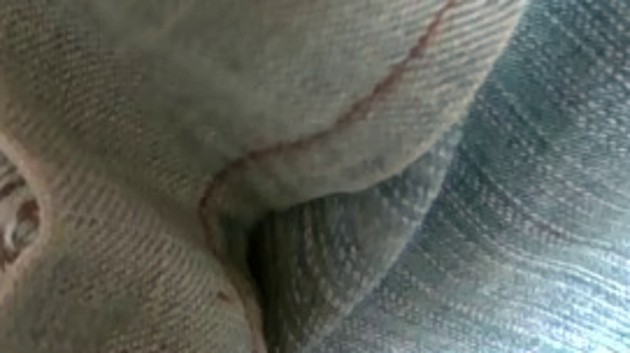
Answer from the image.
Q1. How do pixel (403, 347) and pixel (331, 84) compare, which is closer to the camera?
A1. Pixel (331, 84)

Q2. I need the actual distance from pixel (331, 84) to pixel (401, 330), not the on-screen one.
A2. 1.4 in

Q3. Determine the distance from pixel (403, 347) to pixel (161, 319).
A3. 1.3 in

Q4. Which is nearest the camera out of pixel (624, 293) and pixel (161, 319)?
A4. Pixel (161, 319)

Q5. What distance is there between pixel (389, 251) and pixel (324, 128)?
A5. 0.7 in

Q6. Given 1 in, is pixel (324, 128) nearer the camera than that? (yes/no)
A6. No

